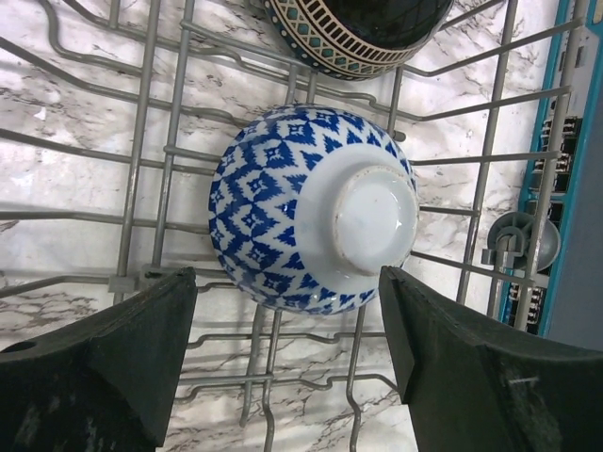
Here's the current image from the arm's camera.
Gripper needs to go left or right to reach the blue-and-white patterned bowl at pixel <315, 207>?
=> Going by the photo, right.
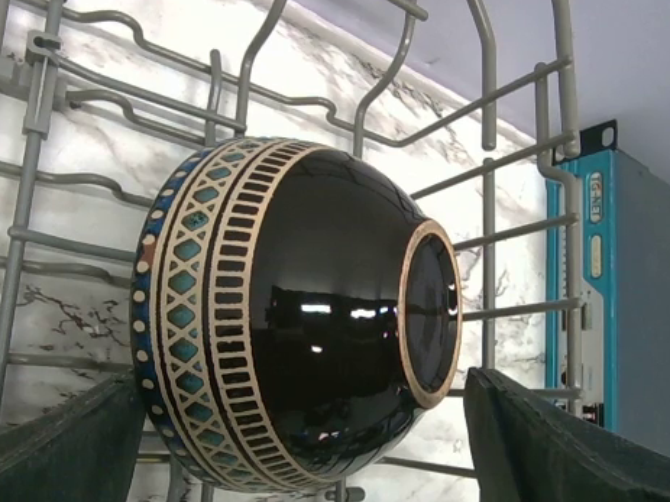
Gripper needs to go left or right to reach the dish rack at pixel <35, 80>?
=> Going by the photo, left.
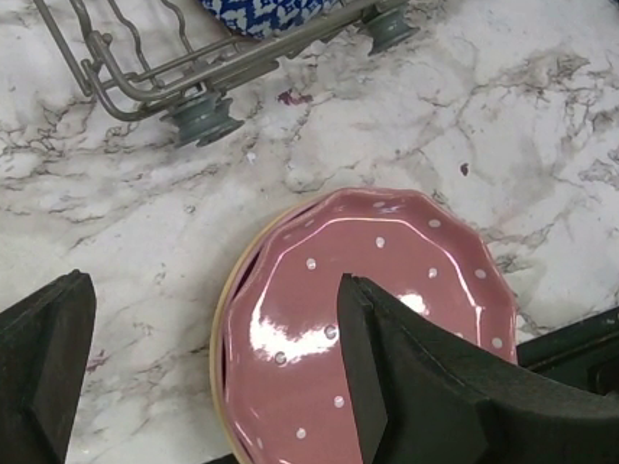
Gripper needs to go left or right to reach the pink plate at pixel <388, 236>?
=> Going by the photo, right.
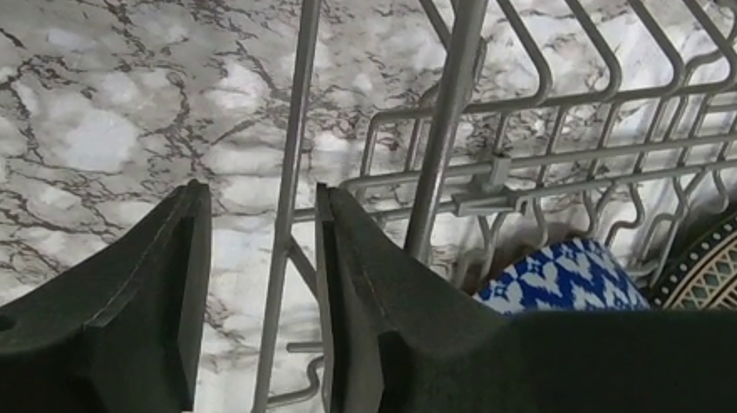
Gripper needs to go left or right to reach the blue-and-white patterned bowl at pixel <568, 276>?
=> Going by the photo, right.
